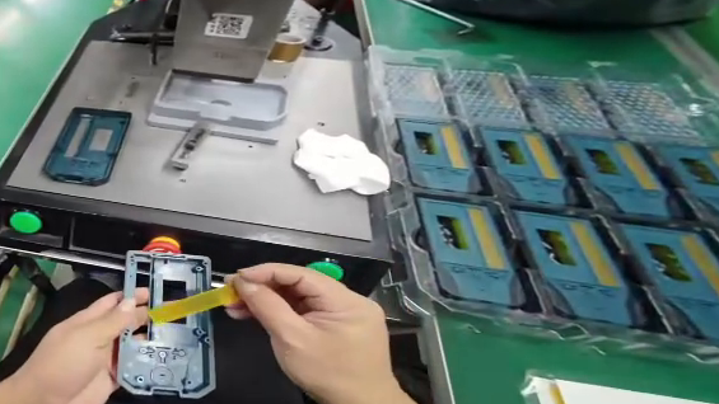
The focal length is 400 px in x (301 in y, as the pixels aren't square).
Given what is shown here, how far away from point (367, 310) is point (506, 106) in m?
0.514

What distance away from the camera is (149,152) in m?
0.414

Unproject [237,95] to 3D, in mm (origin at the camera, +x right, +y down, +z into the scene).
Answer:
(-119, -169, 497)

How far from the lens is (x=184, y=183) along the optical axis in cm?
40.7

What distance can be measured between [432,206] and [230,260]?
8.72 inches

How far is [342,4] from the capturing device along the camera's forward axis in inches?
39.26

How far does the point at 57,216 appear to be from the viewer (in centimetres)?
34.0

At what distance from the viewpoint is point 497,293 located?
0.480 meters

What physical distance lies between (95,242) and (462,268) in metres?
0.341

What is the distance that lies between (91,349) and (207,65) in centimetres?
35.2

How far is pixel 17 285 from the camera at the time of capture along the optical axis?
778 millimetres

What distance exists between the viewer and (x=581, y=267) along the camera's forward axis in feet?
1.799

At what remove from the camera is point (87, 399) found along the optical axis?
23.2cm

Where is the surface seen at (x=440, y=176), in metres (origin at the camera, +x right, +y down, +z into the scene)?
(0.075, -0.036, 0.563)

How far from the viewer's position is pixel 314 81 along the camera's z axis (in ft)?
1.954

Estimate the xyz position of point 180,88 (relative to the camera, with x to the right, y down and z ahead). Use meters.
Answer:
(-0.184, -0.188, 0.476)
